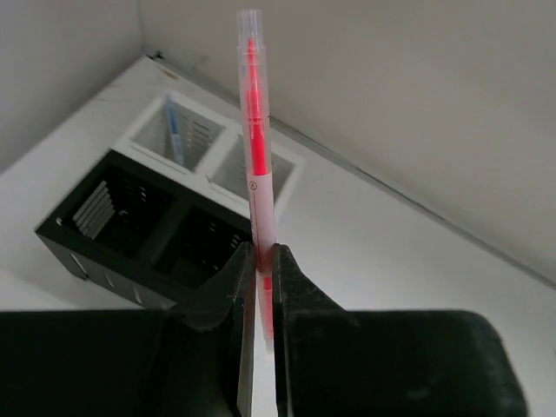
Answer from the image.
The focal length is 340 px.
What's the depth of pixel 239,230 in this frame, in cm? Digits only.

34.8

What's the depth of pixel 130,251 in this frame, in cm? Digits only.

41.7

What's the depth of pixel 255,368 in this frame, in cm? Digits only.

41.1

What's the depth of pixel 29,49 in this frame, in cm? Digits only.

42.1

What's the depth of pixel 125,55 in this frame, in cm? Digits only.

58.8

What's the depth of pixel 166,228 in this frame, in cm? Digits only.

32.3

